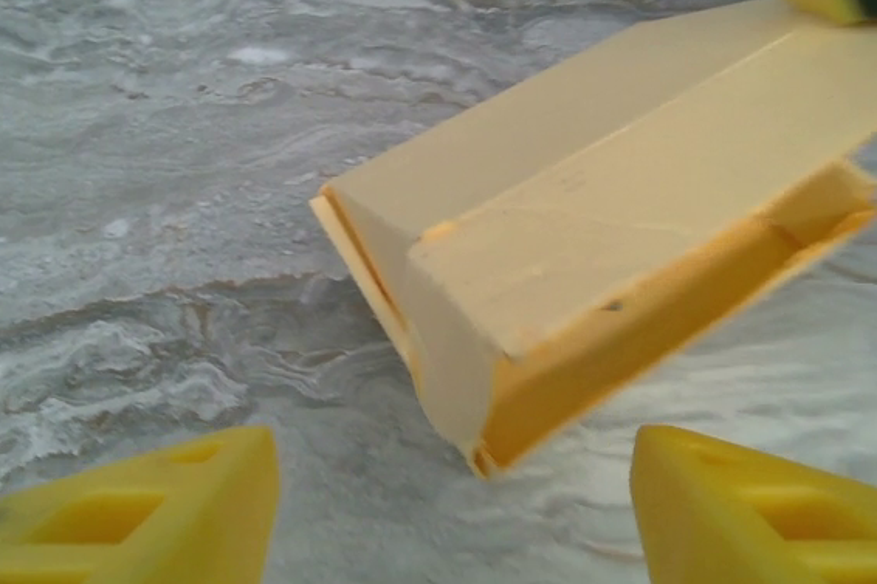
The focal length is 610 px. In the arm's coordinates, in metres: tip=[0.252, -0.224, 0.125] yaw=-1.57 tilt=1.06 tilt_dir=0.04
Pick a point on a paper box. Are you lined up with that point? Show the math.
Paper box: pixel (608, 248)
Spot straight below the gripper: (474, 557)
Offset right in the picture ≈ 0.025 m
Offset up in the picture ≈ 0.028 m
Picture right, in the arm's axes = (cos(yaw), sin(yaw)) = (cos(-1.57), sin(-1.57)) = (0.001, -1.000)
Picture up, in the arm's axes = (-sin(yaw), cos(yaw)) = (1.000, 0.001)
Move = offset right * picture right + offset up * picture up = 0.025 * (0.001, -1.000) + 0.028 * (1.000, 0.001) = (0.028, -0.025) m
New position = tip + move = (0.252, -0.224) + (0.028, -0.025) = (0.280, -0.249) m
Length of the move = sqrt(0.028^2 + (-0.025)^2) = 0.038 m
Lined up (within 0.02 m)? 0.038 >= 0.02, so no
